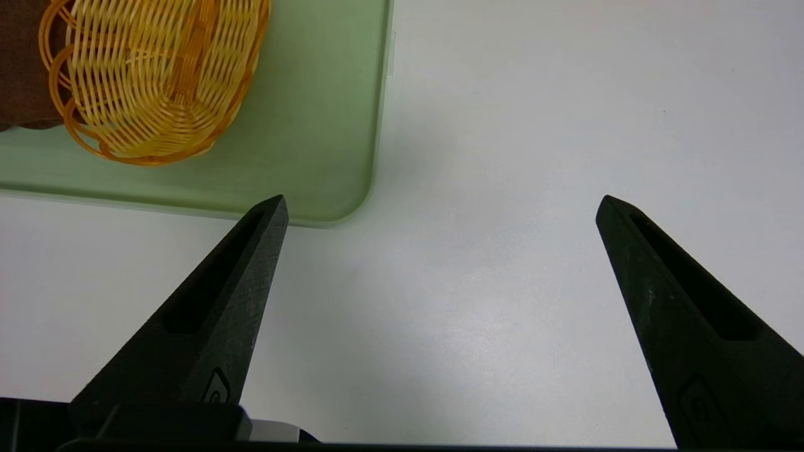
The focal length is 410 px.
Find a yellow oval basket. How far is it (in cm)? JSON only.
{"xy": [156, 81], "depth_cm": 25.9}
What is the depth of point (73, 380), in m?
0.28
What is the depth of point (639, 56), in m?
0.29
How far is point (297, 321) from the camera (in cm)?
28.6
